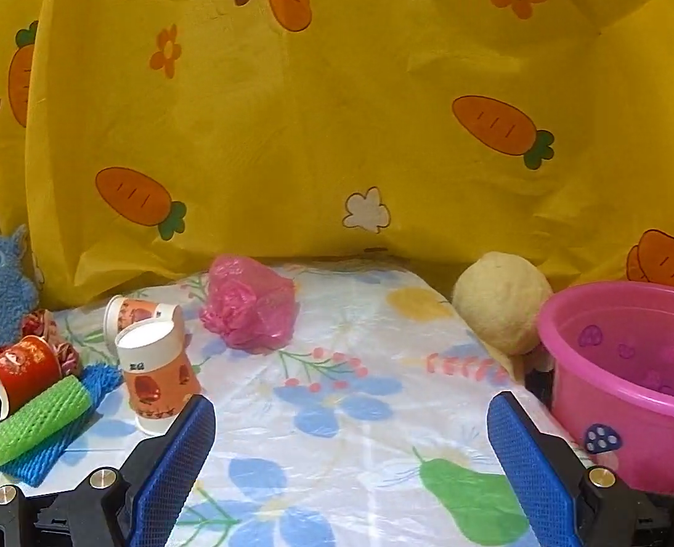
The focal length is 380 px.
- what is distance of the point at x=505, y=481 to the camera
[inches]
- 8.0 inches.
- Can you tell how far the point at x=503, y=542 is from the camera? [inches]
- 6.3 inches.
- Quick one: the point at x=112, y=117 nearer the lens than the point at x=269, y=3? Return a boolean.
- False
- How far away from the viewer does the point at x=198, y=120 sit? [inches]
- 18.0 inches.
- At what distance from the camera does the point at x=48, y=276 appear? [inches]
- 18.4 inches.
